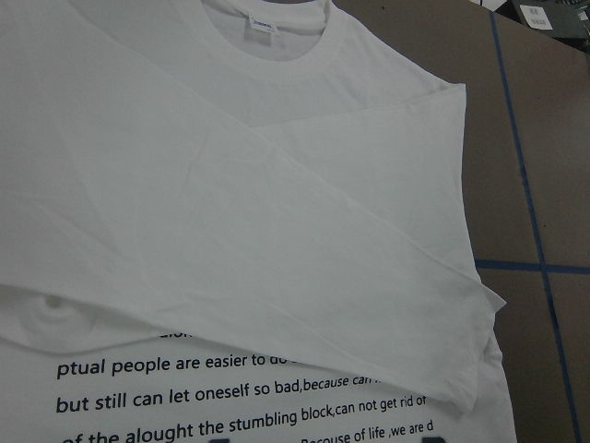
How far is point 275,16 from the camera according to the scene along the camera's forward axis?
1.481 feet

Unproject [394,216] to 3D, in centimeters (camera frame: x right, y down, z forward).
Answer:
(10.2, -0.8, 44.5)

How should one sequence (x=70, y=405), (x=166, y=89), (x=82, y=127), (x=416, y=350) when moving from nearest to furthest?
(x=70, y=405)
(x=82, y=127)
(x=166, y=89)
(x=416, y=350)

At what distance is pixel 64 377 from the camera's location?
0.278 metres

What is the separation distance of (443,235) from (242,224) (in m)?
0.230

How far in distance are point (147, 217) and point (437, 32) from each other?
46.7cm

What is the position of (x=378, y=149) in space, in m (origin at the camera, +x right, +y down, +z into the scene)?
(0.090, -0.080, 0.463)

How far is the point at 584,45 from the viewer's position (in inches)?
34.57

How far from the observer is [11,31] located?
0.324 meters

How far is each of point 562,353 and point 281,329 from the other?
1.226 feet

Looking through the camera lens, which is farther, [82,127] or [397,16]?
[397,16]

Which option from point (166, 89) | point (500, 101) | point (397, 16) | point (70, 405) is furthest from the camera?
point (500, 101)

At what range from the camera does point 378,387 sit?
0.383m

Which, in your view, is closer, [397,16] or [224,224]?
[224,224]

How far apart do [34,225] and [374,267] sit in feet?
0.939

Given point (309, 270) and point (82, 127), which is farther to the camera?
point (309, 270)

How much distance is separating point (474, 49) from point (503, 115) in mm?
105

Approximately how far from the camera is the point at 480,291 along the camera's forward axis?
46.4cm

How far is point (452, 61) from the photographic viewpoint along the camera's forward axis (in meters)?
0.575

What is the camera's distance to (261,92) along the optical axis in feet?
1.362

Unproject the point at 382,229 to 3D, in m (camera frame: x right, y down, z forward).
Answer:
(0.087, 0.005, 0.432)

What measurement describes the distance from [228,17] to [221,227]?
8.56 inches

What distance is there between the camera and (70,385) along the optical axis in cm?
27.9
